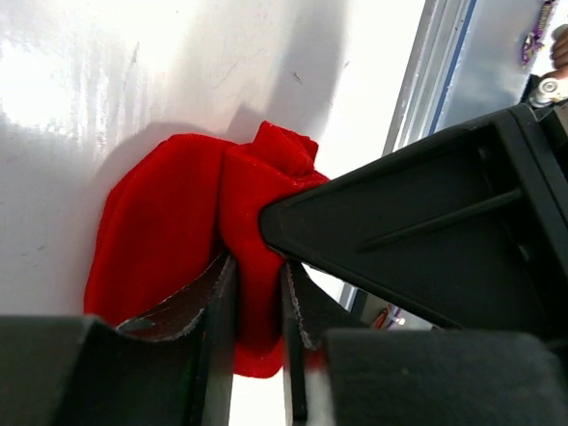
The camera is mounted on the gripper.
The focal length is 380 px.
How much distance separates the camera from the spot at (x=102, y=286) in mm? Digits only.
106
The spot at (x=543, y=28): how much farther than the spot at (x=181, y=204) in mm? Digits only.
444
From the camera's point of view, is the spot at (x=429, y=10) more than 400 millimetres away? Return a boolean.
false
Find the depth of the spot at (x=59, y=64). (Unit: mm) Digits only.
84
